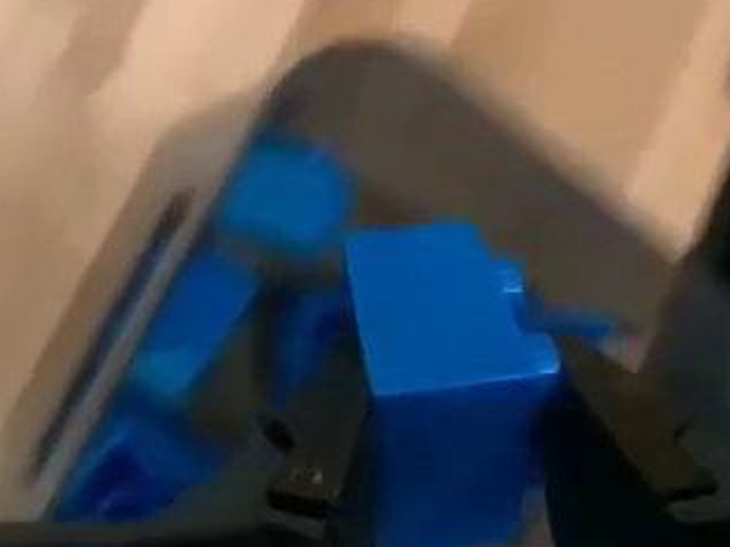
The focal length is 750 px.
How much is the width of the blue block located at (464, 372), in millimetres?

21mm

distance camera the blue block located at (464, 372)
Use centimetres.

8.5cm

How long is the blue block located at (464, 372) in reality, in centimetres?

4.3cm

